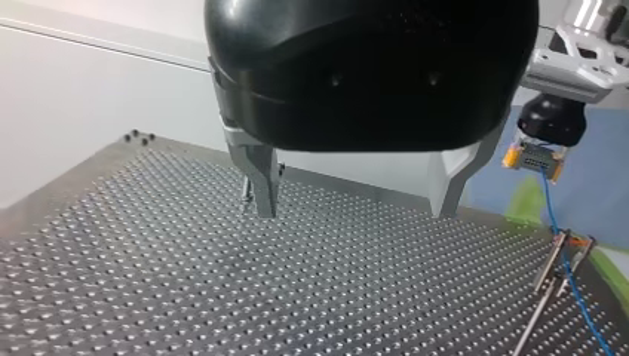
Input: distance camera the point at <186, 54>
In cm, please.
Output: Approx. 126.5 centimeters.
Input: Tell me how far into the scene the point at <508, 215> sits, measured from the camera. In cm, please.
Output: Approx. 83.0 centimeters.
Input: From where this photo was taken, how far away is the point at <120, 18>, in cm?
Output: Approx. 143.8 centimeters.
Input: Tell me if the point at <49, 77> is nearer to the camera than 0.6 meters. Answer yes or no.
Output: No.
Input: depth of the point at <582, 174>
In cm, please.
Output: Approx. 105.1 centimeters.
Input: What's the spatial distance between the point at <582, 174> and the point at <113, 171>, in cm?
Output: Approx. 99.1 centimeters.
